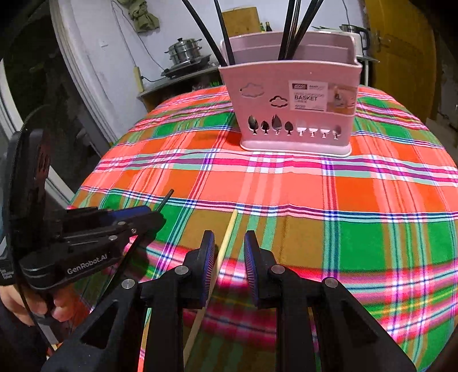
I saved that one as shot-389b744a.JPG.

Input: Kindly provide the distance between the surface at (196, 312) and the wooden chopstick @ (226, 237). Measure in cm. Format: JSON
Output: {"answer_cm": 6.7}
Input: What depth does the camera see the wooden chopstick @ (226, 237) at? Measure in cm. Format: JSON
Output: {"answer_cm": 14.5}
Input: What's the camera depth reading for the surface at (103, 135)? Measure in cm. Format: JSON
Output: {"answer_cm": 117.8}
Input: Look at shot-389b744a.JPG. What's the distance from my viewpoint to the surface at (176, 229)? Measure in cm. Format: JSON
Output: {"answer_cm": 16.6}
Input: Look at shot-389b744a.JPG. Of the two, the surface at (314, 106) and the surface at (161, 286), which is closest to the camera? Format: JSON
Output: {"answer": "surface at (161, 286)"}
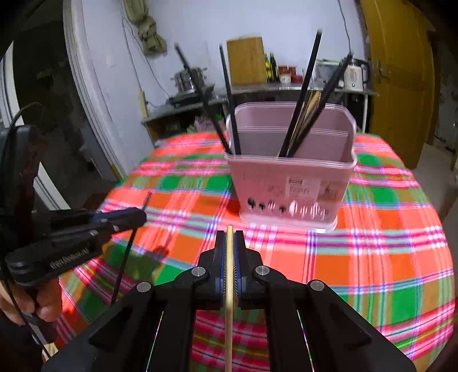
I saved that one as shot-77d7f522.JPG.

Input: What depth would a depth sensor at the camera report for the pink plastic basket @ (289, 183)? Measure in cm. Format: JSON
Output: {"answer_cm": 18.1}
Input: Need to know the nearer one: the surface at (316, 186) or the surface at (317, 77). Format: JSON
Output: {"answer": "surface at (316, 186)"}
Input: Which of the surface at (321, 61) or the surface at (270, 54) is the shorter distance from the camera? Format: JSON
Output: {"answer": "surface at (321, 61)"}
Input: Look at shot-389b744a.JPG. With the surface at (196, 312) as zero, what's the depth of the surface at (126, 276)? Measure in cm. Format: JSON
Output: {"answer_cm": 3.3}
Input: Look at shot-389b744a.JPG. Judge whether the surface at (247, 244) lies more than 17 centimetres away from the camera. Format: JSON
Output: {"answer": false}
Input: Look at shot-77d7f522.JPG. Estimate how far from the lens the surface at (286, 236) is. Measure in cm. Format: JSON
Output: {"answer_cm": 21.7}
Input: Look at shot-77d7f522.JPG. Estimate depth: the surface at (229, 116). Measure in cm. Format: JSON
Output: {"answer_cm": 20.1}
